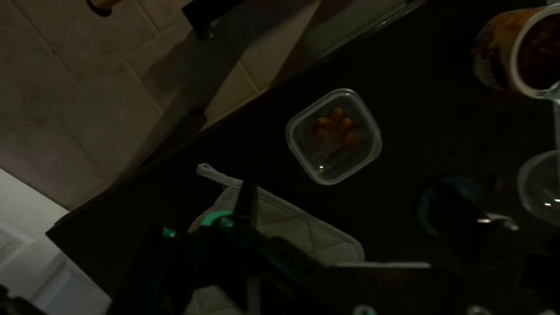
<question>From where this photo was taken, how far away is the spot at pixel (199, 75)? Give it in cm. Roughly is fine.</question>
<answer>Approx. 112 centimetres.</answer>
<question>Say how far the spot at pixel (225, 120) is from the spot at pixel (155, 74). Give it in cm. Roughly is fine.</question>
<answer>Approx. 88 centimetres.</answer>
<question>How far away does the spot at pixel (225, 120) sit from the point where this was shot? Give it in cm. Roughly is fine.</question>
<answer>Approx. 37 centimetres.</answer>
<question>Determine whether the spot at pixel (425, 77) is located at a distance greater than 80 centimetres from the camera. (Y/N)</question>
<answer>N.</answer>
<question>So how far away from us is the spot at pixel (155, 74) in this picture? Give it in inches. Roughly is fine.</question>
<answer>Approx. 44 inches.</answer>
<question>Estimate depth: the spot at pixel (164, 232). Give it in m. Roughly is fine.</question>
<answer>Approx. 0.11 metres.</answer>
